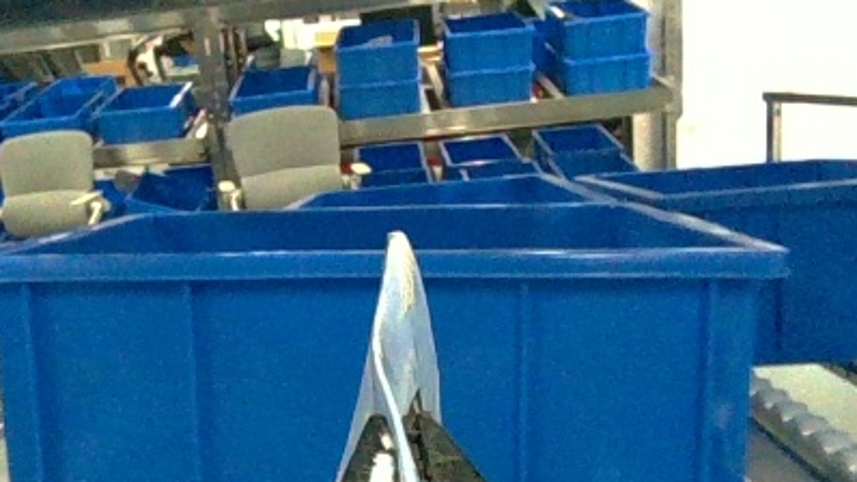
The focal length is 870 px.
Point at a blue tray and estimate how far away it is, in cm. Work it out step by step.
Position in the image: (205, 405)
Endpoints: (1, 372), (748, 372)
Apparent span = 748 - 1 = 747 px
Physical span: about 43.9 cm
Distance = focal length * physical span / apparent span = 870 * 43.9 / 747 = 51.1 cm
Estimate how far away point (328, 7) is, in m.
1.204
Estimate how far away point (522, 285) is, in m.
0.478
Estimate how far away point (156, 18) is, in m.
1.207
